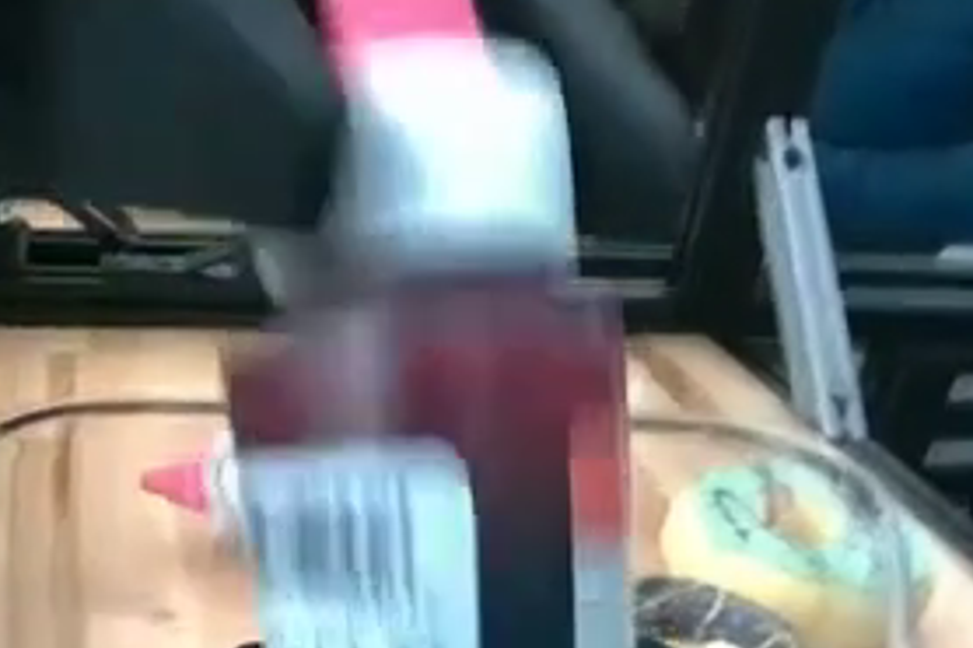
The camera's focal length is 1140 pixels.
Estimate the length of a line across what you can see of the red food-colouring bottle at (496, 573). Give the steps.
Real span: about 2.9 cm
Endpoints: (258, 583), (625, 568)
Apparent span = sqrt((625 - 258)^2 + (583 - 568)^2) = 367 px
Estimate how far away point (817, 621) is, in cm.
33.1
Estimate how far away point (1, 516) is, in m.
0.36
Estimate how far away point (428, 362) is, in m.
0.08
